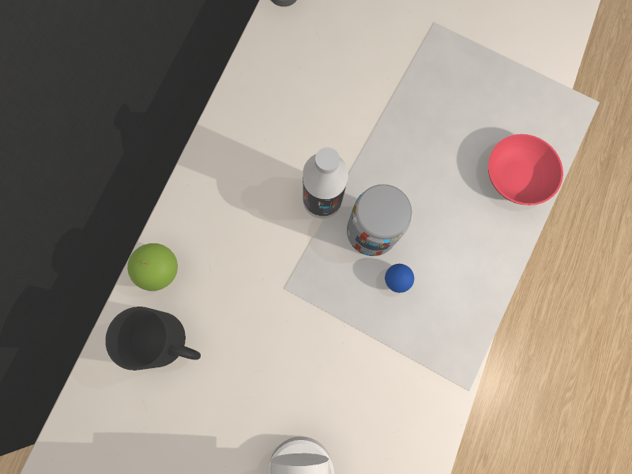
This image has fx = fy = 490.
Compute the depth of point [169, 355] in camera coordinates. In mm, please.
around 648 mm
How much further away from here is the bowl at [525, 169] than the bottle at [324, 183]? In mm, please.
around 153 mm
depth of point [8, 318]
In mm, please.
around 702 mm
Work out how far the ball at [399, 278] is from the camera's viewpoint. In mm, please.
around 693 mm
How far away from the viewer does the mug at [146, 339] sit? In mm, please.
around 704 mm
